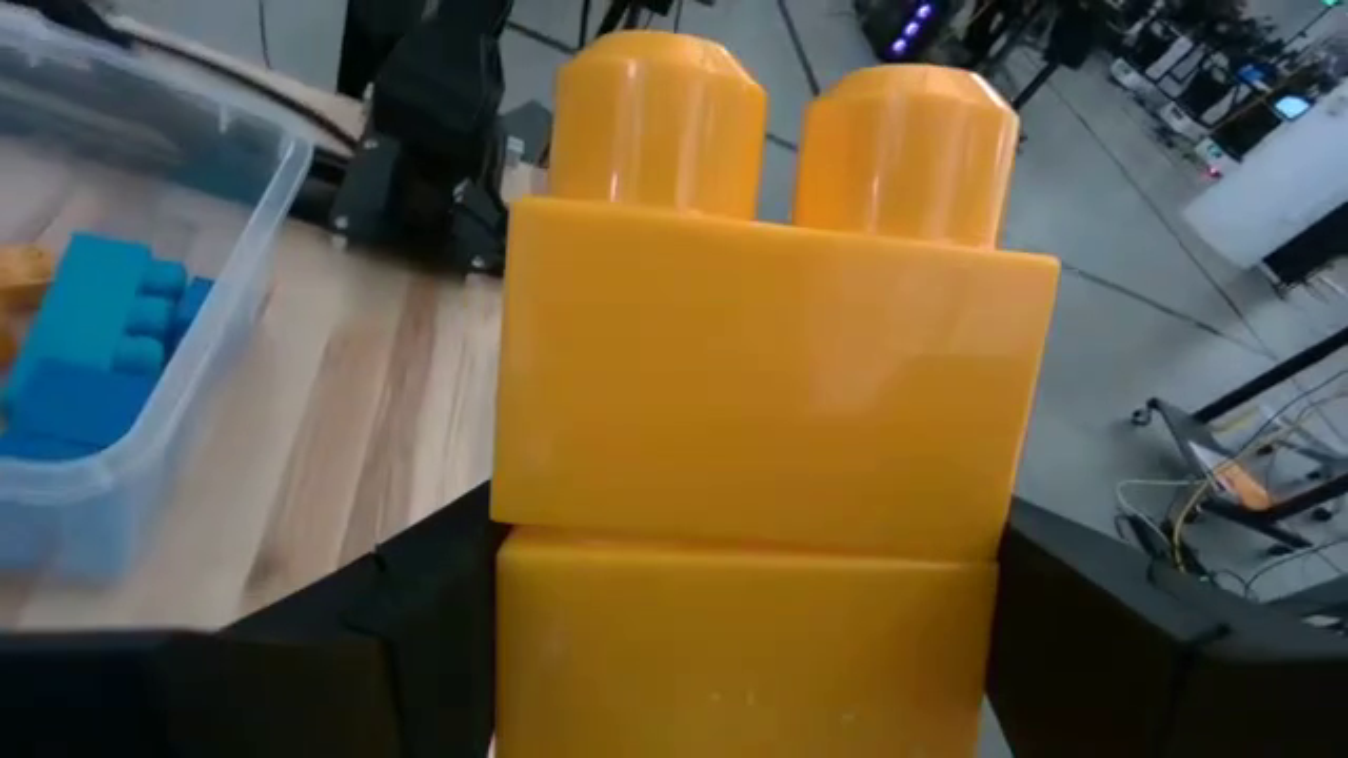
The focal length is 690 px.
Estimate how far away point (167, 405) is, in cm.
27.2
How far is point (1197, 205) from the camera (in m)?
4.757
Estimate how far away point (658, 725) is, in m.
0.086
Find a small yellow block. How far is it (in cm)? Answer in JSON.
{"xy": [34, 272], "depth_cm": 40.4}
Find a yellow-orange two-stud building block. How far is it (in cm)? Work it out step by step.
Location: (769, 371)
Edge pixels: (499, 389), (1024, 423)
Size in the image = sqrt((1024 - 499)^2 + (423 - 389)^2) = 526 px
Physical size: about 6.3 cm
Distance from the camera = focal length * physical size / size in the image = 690 * 6.3 / 526 = 8.3 cm
